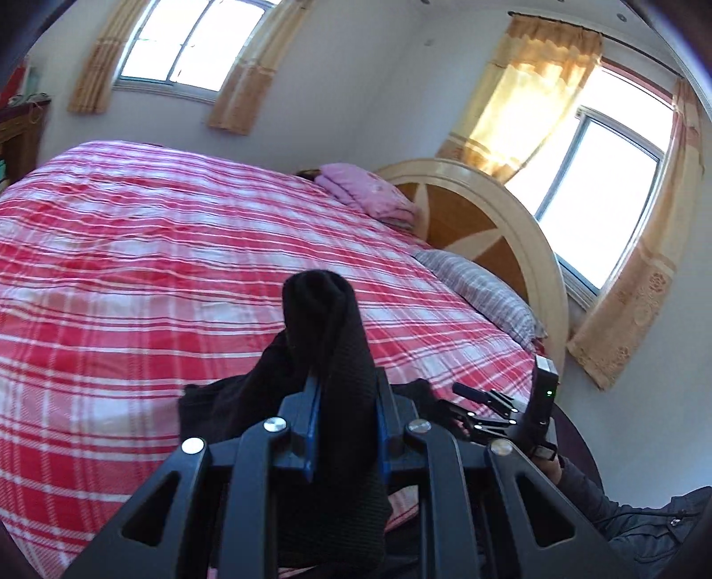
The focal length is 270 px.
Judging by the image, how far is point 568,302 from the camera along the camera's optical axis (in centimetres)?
97.2

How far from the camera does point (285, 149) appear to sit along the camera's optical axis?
81.61 inches

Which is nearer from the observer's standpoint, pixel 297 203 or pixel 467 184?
pixel 297 203

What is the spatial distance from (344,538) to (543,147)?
168.1 cm

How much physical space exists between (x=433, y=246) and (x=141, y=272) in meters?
1.477

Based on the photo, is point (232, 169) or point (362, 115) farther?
point (362, 115)

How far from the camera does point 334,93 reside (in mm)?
1899

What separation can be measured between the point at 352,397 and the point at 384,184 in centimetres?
154.9

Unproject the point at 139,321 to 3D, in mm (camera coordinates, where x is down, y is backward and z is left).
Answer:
(23, -273, 267)

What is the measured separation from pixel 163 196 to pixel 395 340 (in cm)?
68.9

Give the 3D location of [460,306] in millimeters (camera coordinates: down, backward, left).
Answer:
(11, -899, -395)

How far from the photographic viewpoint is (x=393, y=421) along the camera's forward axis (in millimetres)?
84

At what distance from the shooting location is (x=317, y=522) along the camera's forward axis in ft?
0.243

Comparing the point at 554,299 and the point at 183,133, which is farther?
the point at 183,133

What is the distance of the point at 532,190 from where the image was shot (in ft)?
3.717

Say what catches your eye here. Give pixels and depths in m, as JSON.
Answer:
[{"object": "pants", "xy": [329, 338], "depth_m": 0.116}]

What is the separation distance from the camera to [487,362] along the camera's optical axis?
22.51 inches

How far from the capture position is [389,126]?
1882mm
